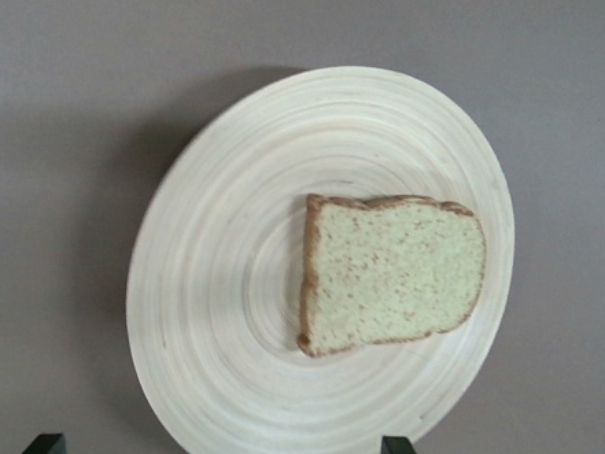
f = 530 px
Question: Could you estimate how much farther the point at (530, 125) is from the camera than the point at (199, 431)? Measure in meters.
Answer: Approximately 0.130 meters.

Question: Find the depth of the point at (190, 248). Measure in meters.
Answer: Approximately 0.330 meters.

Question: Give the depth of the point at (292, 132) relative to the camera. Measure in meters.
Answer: Approximately 0.346 meters.

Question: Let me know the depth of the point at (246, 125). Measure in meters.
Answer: Approximately 0.321 meters.

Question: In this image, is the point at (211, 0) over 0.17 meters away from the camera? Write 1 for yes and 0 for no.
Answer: 1

